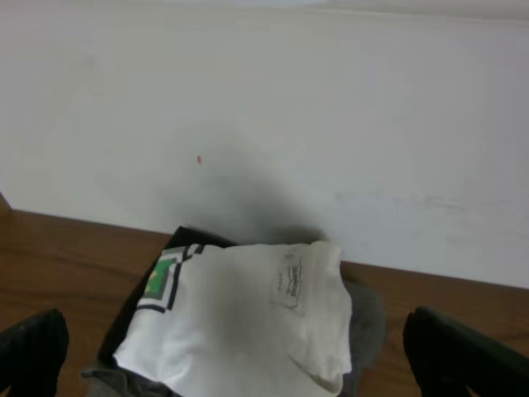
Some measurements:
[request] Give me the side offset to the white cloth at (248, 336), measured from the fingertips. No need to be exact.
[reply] 10 millimeters right
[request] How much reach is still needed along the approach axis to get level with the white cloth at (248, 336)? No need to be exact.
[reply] Around 181 millimeters
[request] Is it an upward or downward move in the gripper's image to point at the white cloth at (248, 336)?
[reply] Down
